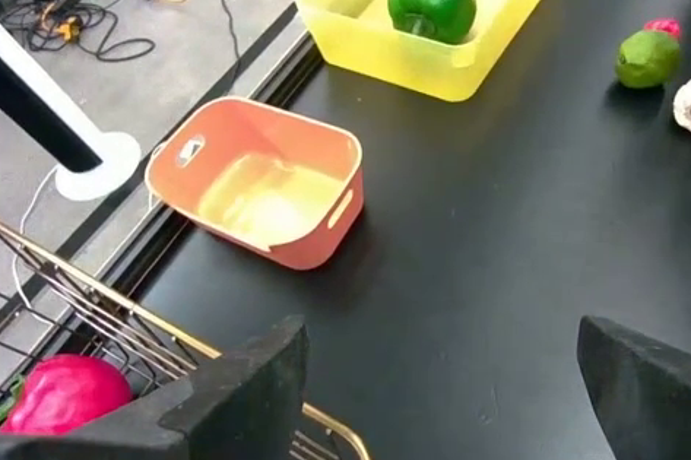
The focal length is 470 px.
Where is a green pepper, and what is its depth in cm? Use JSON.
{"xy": [433, 9], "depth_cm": 41.4}
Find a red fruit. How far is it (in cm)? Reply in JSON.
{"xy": [75, 387], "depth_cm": 27.5}
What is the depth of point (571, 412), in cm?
28.8
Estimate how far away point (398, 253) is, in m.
0.36
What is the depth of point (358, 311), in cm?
34.0
